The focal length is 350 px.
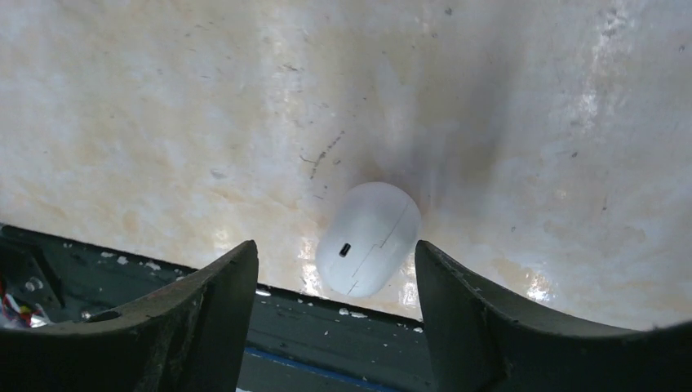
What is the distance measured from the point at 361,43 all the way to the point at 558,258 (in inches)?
4.98

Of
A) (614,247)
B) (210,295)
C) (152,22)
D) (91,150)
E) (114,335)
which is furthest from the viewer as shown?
(91,150)

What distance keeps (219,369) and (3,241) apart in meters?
0.348

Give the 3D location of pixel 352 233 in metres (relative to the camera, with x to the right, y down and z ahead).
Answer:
(0.003, 0.016, 0.156)

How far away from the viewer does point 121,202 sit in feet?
0.793

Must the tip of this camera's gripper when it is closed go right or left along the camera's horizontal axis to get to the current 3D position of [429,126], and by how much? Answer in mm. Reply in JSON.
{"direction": "right", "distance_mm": 39}

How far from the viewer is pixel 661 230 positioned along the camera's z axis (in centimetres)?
13.7

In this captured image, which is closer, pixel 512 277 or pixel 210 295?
pixel 210 295

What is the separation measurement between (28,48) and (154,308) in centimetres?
22.0

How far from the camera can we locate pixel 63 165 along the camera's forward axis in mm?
245

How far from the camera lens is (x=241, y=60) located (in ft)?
0.531

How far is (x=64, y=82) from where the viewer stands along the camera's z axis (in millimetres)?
206

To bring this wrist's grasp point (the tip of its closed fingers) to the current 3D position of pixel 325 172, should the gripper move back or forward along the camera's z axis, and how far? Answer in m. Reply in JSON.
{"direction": "forward", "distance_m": 0.027}

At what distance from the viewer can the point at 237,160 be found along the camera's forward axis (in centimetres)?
19.1

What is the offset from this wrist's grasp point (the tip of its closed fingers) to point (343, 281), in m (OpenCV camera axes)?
(0.003, 0.018, 0.015)

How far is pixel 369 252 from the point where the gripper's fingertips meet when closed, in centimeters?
1.6

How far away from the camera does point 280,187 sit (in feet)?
0.623

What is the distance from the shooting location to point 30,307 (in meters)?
0.356

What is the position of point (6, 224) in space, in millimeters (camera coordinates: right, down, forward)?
(-305, 24, 314)

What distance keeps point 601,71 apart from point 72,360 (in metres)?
0.158

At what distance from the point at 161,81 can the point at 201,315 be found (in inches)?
5.70

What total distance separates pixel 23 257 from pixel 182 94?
0.264 metres

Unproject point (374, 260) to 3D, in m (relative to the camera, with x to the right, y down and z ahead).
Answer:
(0.012, 0.027, 0.156)

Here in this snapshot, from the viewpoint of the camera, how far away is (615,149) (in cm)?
12.9

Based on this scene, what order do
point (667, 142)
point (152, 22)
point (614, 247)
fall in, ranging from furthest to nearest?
point (152, 22), point (614, 247), point (667, 142)

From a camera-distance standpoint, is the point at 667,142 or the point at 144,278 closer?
the point at 667,142
